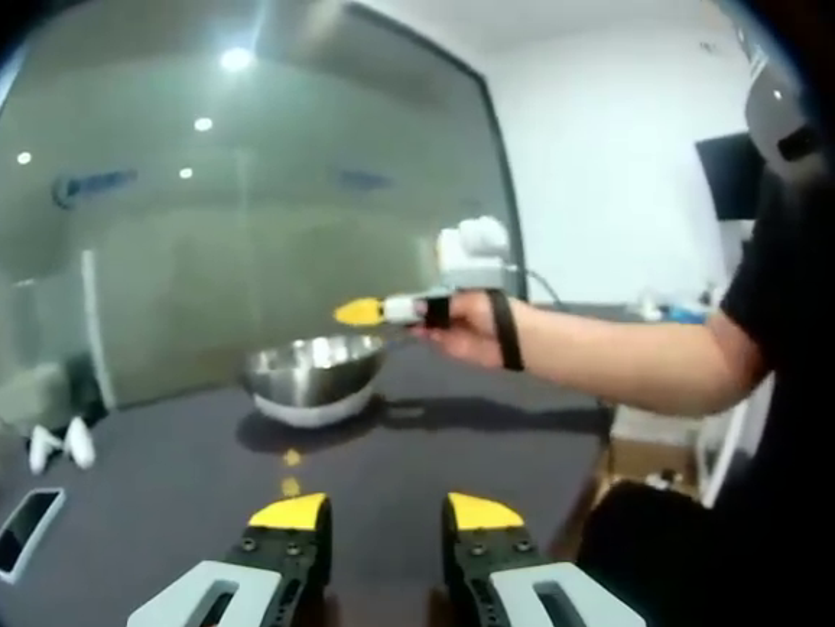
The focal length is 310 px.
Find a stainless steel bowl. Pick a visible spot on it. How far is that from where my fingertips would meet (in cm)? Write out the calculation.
Where the fingertips would meet: pixel (381, 468), depth ≈ 12.4 cm
Stainless steel bowl: pixel (315, 372), depth ≈ 29.4 cm
Ahead = object depth − fingertip depth = 29.4 − 12.4 = 17.0 cm
Right of the fingertips ≈ -6.8 cm
Down from the fingertips ≈ -2.9 cm
Distance = √(ahead² + right² + down²) = √(17.0² + (-6.8)² + (-2.9)²) = 18.5 cm
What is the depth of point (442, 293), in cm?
29.7
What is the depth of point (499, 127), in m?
1.315
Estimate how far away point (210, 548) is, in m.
0.158
